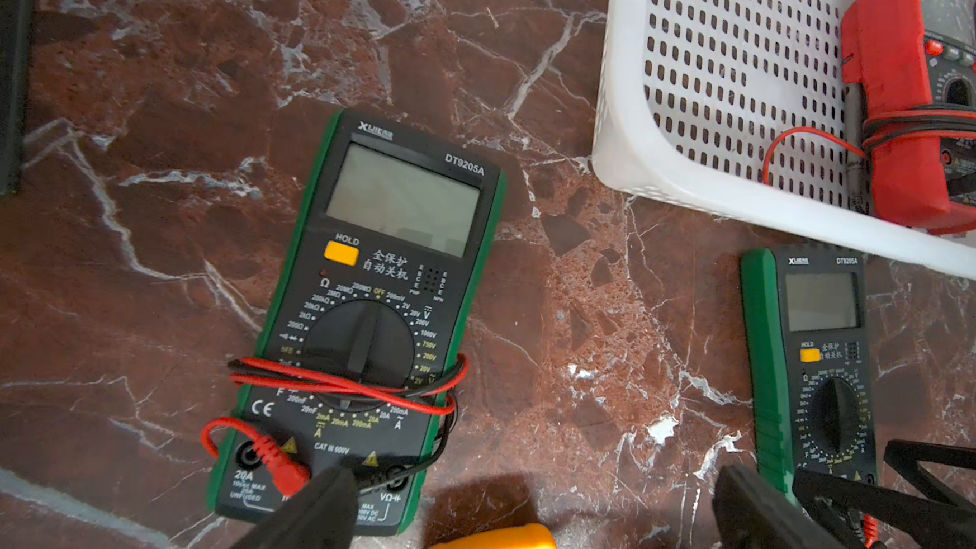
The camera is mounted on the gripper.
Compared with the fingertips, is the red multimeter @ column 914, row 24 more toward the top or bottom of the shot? The red multimeter @ column 914, row 24 is nearer the top of the shot than the fingertips.
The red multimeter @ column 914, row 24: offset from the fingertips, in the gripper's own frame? It's 9.8 in right, 4.4 in up and 8.8 in forward.
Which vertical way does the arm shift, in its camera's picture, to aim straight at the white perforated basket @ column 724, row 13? Move the hand up.
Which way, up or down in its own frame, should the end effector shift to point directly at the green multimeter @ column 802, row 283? The gripper should go down.
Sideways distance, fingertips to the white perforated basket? My estimate is 5.3 in right.
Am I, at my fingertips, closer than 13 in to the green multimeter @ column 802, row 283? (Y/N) Y
